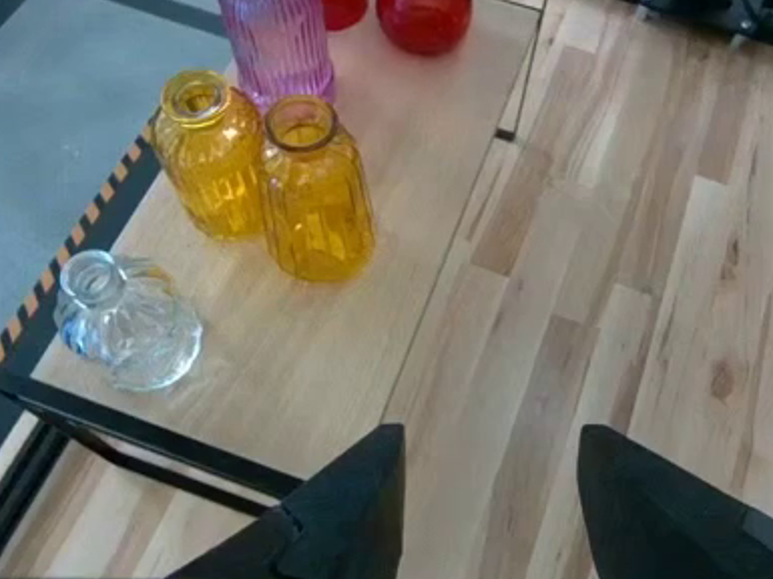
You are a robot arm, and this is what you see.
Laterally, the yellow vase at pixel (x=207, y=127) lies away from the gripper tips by 13.1 cm left.
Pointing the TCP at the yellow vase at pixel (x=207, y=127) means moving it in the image up.
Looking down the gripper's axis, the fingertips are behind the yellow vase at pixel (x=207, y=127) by 25.2 cm.
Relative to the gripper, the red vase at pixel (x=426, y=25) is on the left.
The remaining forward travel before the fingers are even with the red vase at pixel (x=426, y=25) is 40.4 cm.
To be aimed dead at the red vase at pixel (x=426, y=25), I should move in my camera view up.
